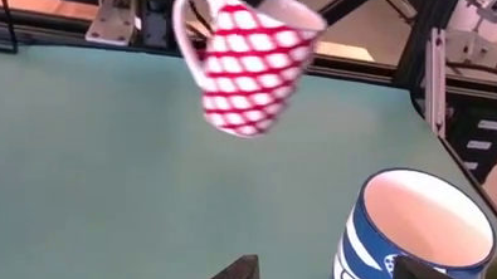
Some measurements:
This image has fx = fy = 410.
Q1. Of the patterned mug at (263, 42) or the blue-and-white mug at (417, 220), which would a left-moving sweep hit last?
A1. The patterned mug.

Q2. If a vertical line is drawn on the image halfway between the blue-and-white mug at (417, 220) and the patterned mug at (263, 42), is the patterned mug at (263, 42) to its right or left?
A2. Left.

